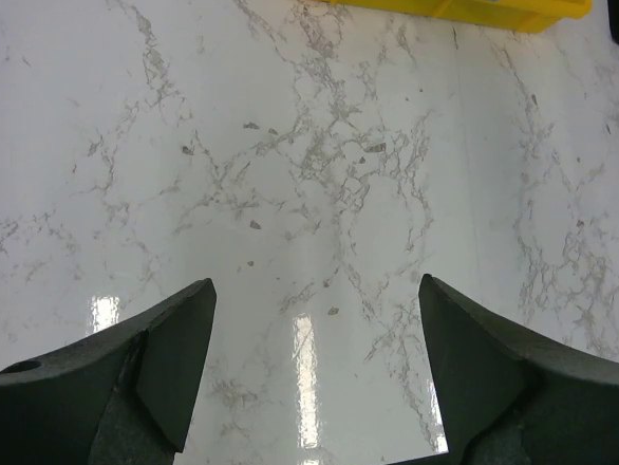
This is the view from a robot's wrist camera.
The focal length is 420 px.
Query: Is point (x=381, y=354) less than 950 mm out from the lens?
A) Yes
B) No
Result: A
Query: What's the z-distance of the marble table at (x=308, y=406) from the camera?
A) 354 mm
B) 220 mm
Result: A
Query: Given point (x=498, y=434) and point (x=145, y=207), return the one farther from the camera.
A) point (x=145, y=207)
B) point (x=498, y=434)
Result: A
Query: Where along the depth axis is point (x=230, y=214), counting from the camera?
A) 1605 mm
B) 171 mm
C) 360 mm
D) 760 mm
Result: C
